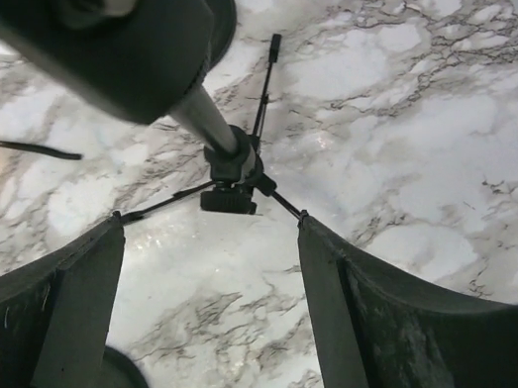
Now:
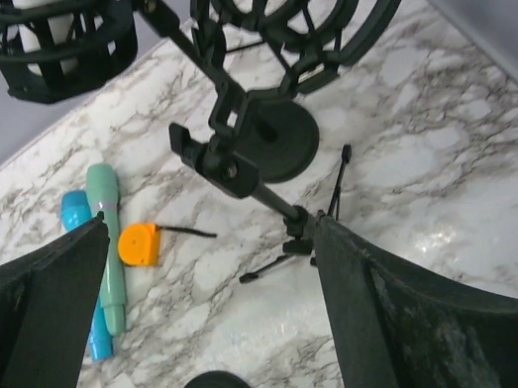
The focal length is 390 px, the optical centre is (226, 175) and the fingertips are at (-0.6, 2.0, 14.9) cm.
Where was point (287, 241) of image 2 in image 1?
[209, 189]
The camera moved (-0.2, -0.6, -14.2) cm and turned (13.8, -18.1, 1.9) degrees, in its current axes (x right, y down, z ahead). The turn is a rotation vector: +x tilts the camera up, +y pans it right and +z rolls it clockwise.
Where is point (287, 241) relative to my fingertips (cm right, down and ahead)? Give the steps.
In image 1: (209, 189)
Lens distortion: small
Without the rotation = (209, 189) rotated by (-13.8, 18.1, -1.9) degrees = (340, 287)
Disparity in x = 340 - 287 = 53 px
Pixels from centre = 340 - 226 = 114 px
Depth = (focal length * move right - pixels from centre * move ahead) / disparity = (390 * (-0.2) - 114 * (-14.2)) / 53 = (-78 - (-1618.8)) / 53 = 1540.8 / 53 = 29.1 cm
Right of the camera = (x - centre x) * depth / focal length = (287 - 226) * 29.1 / 390 = 4.6 cm
Down from the camera = (y - centre y) * depth / focal length = (241 - 175) * 29.1 / 390 = 4.9 cm
Offset = (right, down, depth) - fingertips = (4.6, 4.9, 29.1) - (-0.6, 2.0, 14.9) = (5.2, 2.9, 14.2) cm
Between the fingers? no
